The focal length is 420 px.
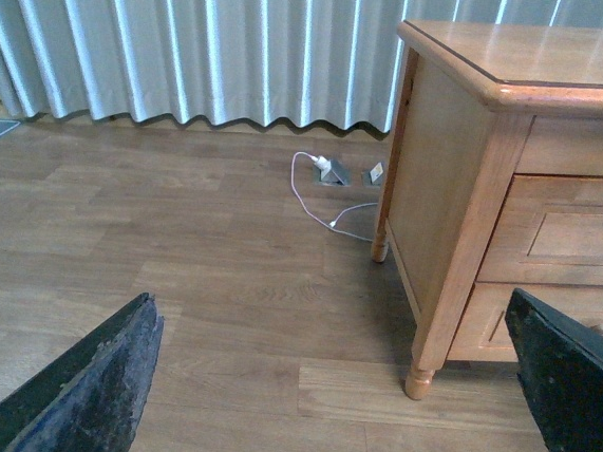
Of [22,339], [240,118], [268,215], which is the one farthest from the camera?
[240,118]

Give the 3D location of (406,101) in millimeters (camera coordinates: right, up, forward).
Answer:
(187, 222, 759)

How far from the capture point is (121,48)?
57.83 inches

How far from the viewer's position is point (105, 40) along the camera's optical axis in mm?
1490

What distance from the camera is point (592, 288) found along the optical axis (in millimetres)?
547

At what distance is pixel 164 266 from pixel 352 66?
0.998 metres

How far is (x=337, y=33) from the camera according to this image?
4.863ft

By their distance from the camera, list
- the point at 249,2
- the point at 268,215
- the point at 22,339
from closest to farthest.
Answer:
1. the point at 22,339
2. the point at 268,215
3. the point at 249,2

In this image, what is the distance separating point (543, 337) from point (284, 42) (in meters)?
1.560

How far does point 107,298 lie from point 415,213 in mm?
646

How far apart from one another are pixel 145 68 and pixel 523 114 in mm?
1471

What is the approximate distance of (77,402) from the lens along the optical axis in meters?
0.066

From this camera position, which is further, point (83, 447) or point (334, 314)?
point (334, 314)

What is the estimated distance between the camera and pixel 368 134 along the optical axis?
5.621 ft

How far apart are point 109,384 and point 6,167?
1.610 m

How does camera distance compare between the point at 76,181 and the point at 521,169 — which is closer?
the point at 521,169

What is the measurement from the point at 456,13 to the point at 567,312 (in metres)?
1.210

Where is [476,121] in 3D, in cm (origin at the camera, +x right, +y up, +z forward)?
(18.6, 11.0, 45.1)

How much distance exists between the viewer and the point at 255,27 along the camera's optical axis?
143.5 cm

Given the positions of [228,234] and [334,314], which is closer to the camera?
[334,314]

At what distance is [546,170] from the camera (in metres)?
0.450

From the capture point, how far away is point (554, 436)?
86 millimetres

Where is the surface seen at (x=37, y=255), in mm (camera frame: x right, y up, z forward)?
(-633, -70, 981)
